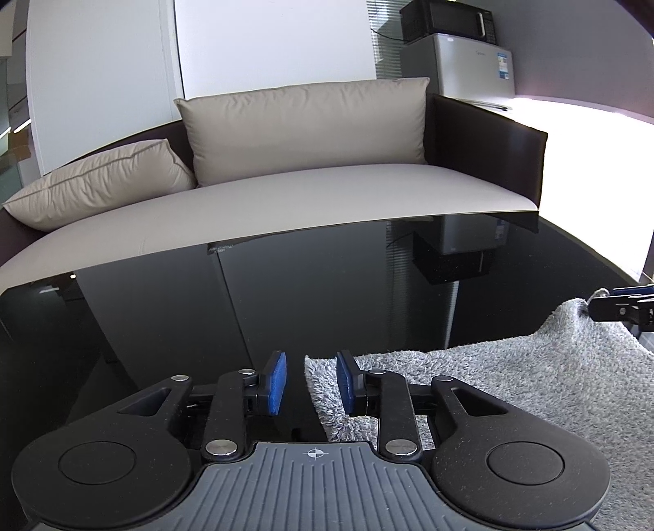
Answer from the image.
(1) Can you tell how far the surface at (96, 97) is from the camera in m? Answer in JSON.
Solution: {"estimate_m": 1.030}
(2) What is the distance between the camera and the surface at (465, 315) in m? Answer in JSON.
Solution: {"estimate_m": 0.239}
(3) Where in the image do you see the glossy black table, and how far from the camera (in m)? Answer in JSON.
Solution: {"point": [286, 294], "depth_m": 0.299}
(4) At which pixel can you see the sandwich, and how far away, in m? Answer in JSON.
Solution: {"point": null, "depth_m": null}
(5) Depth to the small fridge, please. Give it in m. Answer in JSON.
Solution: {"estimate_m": 1.012}
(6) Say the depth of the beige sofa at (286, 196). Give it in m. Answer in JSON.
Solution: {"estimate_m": 0.724}
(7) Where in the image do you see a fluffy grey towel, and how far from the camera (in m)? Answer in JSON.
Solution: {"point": [511, 380], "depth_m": 0.168}
